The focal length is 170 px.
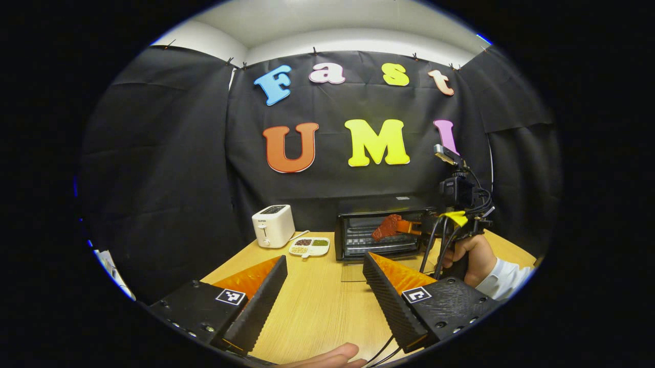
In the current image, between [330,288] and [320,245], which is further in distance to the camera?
[320,245]

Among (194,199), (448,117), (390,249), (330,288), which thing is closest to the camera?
(330,288)

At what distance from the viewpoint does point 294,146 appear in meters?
0.784

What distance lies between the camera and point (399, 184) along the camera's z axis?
767 millimetres

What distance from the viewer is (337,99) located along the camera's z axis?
2.508 ft

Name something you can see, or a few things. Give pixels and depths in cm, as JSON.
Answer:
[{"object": "white toaster", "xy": [273, 225], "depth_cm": 55.3}, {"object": "divided snack dish", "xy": [309, 246], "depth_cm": 57.3}, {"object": "wooden worktop", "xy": [312, 306], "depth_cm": 27.3}]

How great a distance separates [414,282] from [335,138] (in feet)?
2.580

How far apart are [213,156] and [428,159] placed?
3.615 ft

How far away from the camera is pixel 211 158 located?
63.6 centimetres

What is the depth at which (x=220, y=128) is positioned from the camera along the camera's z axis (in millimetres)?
666

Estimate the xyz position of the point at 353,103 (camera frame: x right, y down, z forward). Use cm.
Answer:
(14.6, -51.0, 76.8)

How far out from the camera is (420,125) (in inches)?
29.75

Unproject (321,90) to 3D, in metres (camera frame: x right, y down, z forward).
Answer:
(-0.026, -0.604, 0.760)

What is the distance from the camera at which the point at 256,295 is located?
73 millimetres

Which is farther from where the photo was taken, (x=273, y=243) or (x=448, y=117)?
(x=448, y=117)

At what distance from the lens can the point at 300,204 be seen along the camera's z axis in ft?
2.601

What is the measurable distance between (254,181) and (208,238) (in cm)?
42.1

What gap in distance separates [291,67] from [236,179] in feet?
2.752
